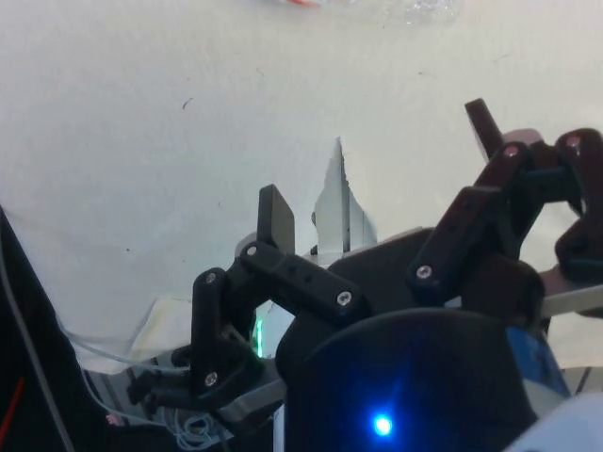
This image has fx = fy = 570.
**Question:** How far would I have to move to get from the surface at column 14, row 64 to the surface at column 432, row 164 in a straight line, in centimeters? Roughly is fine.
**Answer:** 42

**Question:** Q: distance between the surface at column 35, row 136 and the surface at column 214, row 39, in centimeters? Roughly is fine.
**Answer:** 21

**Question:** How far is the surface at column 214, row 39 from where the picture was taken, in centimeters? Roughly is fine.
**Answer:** 52

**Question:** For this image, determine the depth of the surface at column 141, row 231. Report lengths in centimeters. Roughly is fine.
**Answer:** 67

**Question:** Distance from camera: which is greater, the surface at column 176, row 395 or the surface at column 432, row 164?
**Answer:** surface at column 176, row 395

